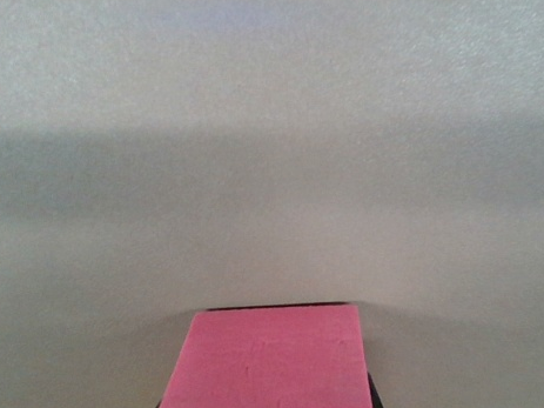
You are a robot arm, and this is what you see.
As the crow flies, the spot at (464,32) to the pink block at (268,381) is 12cm.
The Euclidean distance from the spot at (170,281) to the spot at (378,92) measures 10cm.
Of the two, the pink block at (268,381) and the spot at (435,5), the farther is the spot at (435,5).
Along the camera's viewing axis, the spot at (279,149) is 16cm out.
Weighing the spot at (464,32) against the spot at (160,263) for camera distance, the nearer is the spot at (464,32).
